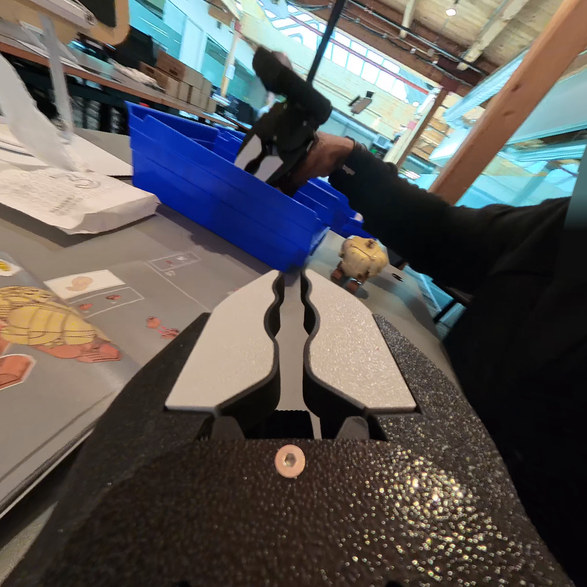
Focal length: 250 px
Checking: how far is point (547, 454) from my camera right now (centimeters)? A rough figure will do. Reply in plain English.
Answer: Point (547, 454) sits 22 cm from the camera.
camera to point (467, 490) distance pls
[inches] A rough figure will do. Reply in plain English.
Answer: In this image, the depth of point (467, 490) is roughly 2 in.
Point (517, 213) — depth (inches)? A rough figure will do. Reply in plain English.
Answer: The depth of point (517, 213) is 14 in.
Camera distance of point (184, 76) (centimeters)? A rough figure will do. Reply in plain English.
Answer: The depth of point (184, 76) is 222 cm.
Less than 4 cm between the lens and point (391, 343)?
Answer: no
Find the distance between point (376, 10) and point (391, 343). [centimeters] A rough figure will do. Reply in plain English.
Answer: Taking depth into account, point (376, 10) and point (391, 343) are 623 cm apart.
